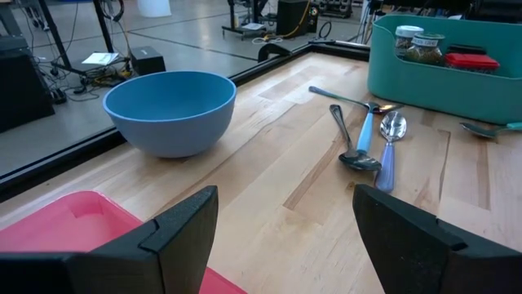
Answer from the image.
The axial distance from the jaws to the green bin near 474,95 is 0.299 m.
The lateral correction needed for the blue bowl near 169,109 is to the left.
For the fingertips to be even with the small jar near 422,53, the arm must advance 0.354 m.
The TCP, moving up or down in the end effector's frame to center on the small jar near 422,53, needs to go 0.057 m up.
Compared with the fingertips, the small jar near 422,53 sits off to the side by 0.245 m to the right.
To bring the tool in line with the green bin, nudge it right.
